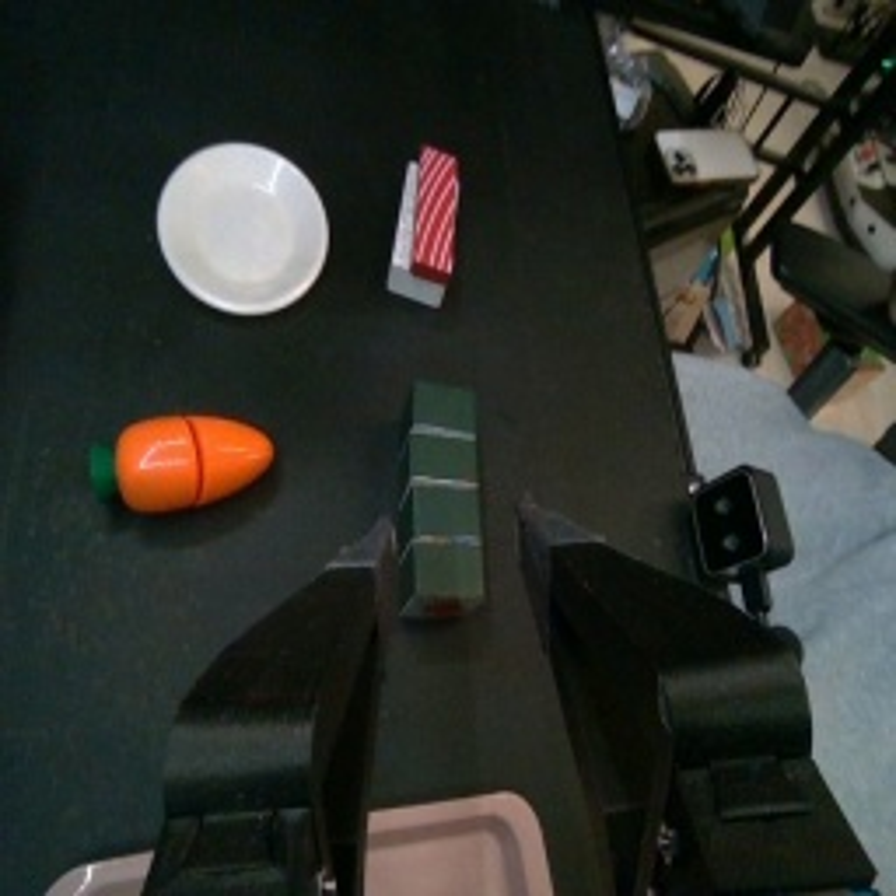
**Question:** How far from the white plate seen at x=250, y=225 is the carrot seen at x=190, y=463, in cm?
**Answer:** Best guess: 14.8 cm.

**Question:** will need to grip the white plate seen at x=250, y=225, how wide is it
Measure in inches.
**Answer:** 4.1 in wide.

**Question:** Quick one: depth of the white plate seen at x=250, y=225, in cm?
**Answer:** Close to 36.4 cm.

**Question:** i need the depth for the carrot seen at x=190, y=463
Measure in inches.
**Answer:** I'd say 10.7 in.

